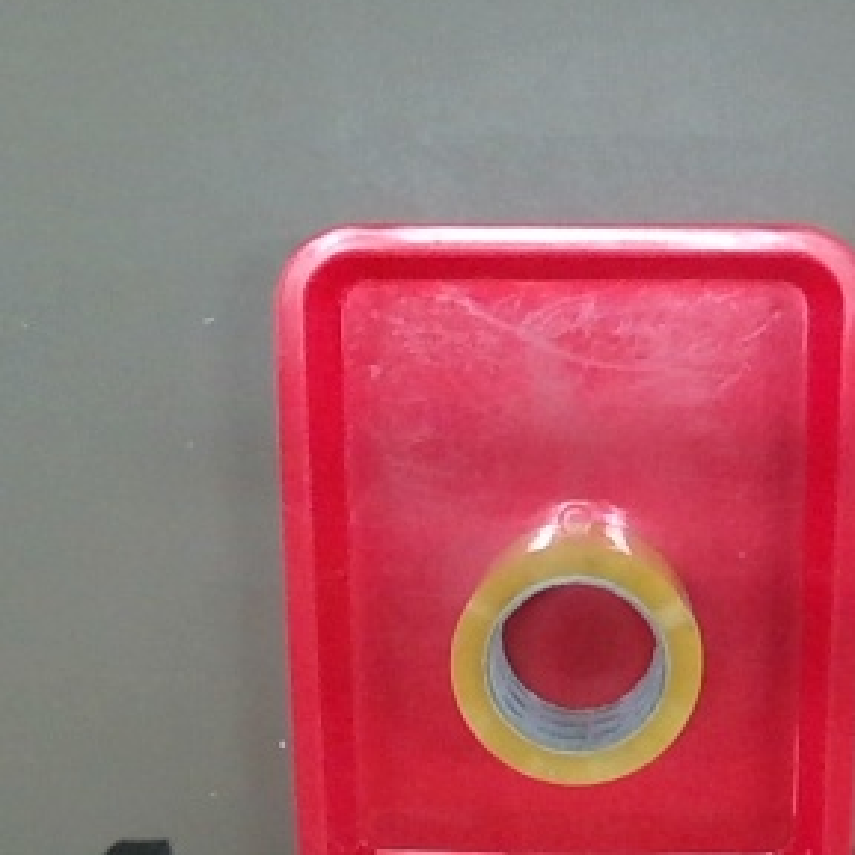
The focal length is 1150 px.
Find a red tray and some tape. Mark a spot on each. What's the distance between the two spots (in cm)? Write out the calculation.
Red tray: pixel (485, 381), depth ~ 54.2 cm
Tape: pixel (556, 743), depth ~ 52.2 cm
Offset in the image plane ~ 16.9 cm
Depth offset = 54.2 - 52.2 = 2.0 cm
Straight-line distance = sqrt(offset in the image plane**2 + depth offset**2) = sqrt(16.9**2 + 2.0**2) = 17.0 cm
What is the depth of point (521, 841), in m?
0.576
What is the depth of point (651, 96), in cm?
52.3
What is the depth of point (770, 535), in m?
0.552
